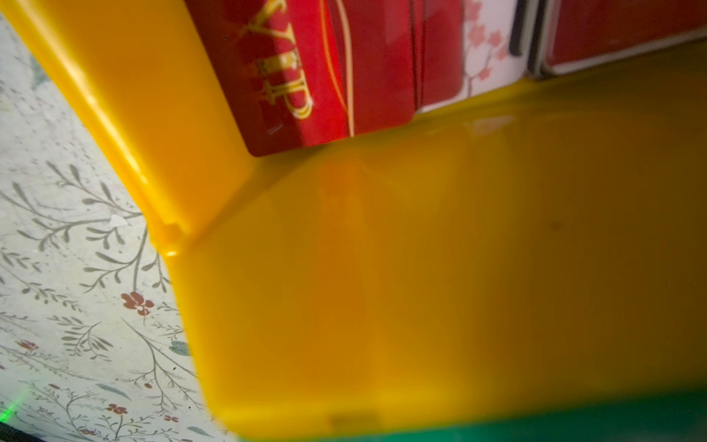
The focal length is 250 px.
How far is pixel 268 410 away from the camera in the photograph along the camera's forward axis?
0.127 ft

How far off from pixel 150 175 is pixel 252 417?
48 mm

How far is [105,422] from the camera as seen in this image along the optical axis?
239 millimetres

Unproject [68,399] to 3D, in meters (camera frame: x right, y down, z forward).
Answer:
(-0.236, 0.147, 0.213)

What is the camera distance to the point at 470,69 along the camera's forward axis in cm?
7.1

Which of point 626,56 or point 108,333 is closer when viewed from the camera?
point 626,56

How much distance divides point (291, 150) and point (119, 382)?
242 mm

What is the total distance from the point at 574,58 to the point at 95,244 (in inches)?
7.59

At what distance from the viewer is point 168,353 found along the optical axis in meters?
0.172

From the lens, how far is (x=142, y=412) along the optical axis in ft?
0.741

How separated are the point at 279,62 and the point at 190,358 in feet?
0.631

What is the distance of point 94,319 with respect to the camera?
0.152m

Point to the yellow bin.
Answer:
(421, 267)

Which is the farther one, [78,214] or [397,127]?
[78,214]

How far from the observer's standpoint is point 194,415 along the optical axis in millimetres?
227

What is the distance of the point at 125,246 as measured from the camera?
0.120 meters

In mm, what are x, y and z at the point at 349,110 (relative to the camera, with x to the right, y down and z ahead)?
(2, -30, 75)

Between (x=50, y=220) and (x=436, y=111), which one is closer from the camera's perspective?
(x=436, y=111)
